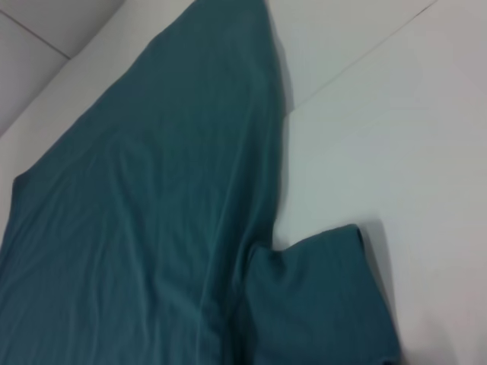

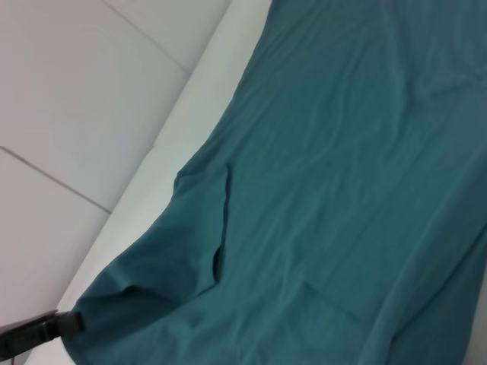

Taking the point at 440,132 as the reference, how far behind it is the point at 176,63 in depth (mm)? 741 mm.
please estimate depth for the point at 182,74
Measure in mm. Around 1092 mm.
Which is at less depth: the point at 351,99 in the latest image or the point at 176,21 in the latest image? It looks like the point at 351,99 in the latest image is nearer.
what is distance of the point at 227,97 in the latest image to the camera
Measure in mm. Approximately 773 mm.
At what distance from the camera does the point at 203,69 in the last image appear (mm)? 1011 mm from the camera.
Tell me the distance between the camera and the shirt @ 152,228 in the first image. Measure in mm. Looks like 432 mm.
